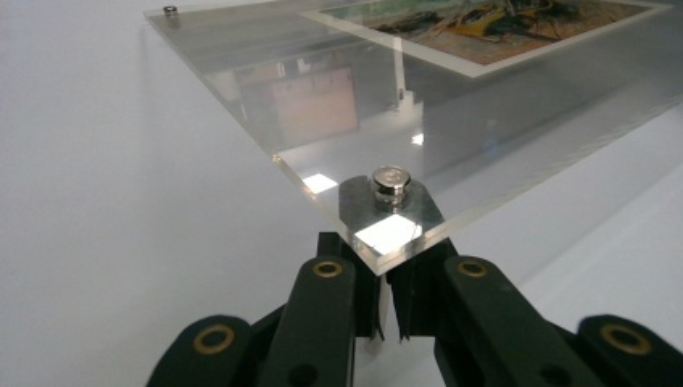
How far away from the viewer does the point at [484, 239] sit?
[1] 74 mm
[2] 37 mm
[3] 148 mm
3
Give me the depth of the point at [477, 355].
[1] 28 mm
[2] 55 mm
2
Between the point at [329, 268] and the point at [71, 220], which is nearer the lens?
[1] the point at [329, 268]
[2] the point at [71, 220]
1
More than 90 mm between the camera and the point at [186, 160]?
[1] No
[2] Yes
2
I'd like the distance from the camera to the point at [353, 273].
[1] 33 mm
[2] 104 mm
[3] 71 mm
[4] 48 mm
3
